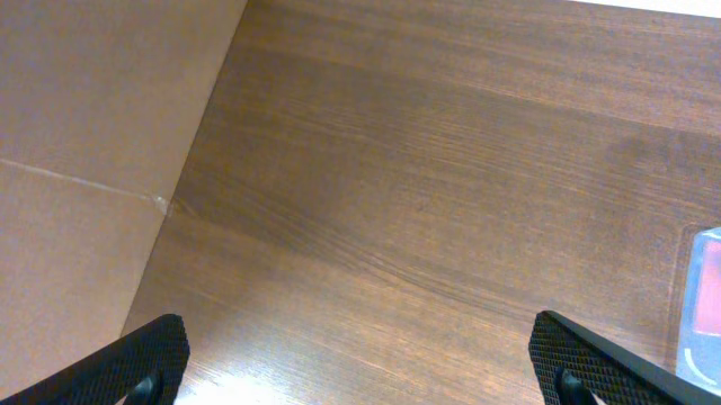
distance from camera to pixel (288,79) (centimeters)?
54.3 cm

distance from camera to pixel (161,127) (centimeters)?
49.4 cm

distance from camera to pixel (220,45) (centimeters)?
55.8 cm

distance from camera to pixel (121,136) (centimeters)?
44.2 cm

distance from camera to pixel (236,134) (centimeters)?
54.5 cm

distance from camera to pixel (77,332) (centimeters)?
46.2 cm

